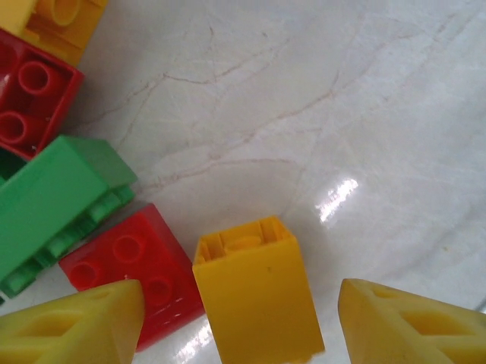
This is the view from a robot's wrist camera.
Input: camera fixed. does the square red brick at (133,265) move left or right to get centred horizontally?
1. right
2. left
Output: 1
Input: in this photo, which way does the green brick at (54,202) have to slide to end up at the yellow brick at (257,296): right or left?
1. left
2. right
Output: 2
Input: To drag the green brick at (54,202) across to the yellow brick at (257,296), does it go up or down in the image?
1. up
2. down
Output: 2
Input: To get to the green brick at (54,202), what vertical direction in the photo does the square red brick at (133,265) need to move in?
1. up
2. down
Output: 1
